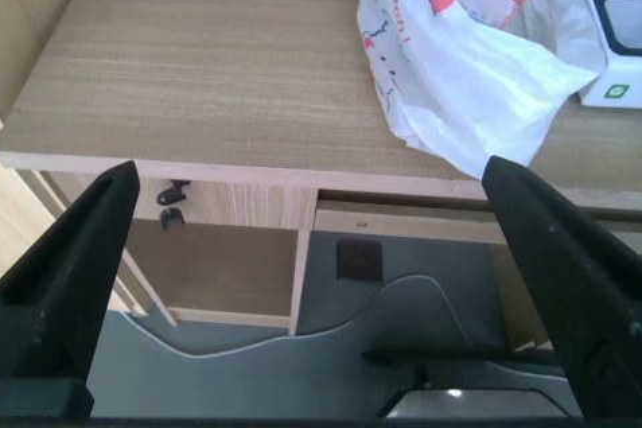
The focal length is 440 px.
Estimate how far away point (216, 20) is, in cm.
52.0
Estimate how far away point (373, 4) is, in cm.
46.8
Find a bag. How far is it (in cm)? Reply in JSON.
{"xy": [475, 86], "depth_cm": 34.3}
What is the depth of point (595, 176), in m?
0.403
